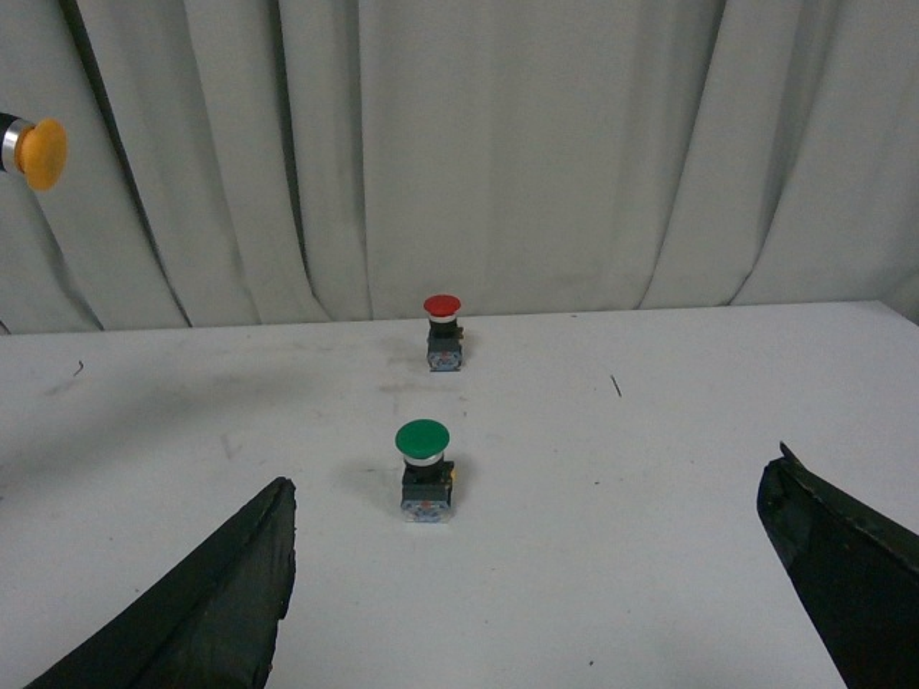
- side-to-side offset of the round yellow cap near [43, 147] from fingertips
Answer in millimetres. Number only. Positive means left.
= 237
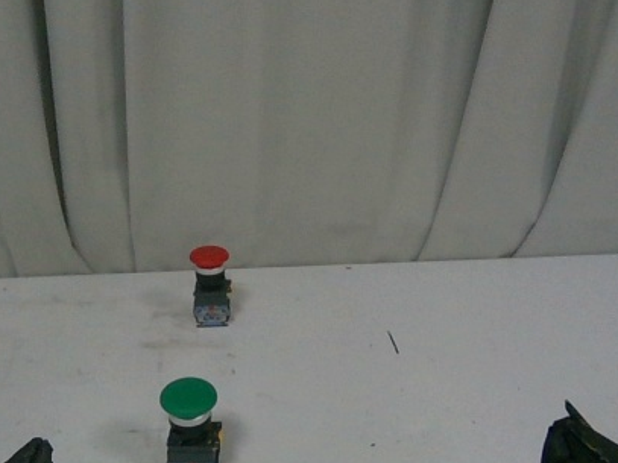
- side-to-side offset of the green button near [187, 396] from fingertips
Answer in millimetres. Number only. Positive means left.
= 35
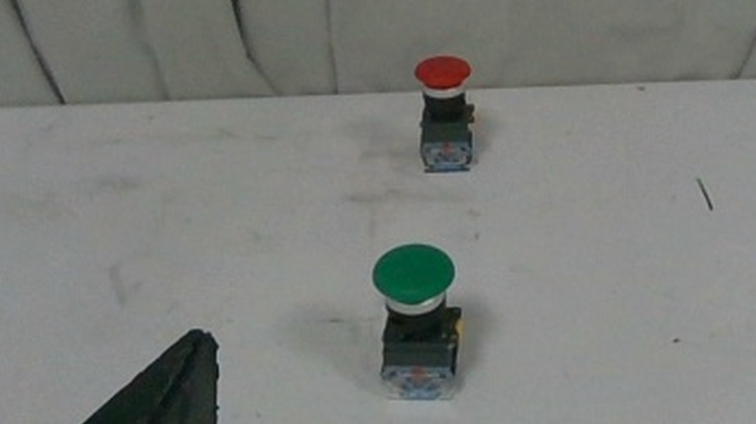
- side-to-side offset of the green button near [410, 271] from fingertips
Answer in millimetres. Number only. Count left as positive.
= 35
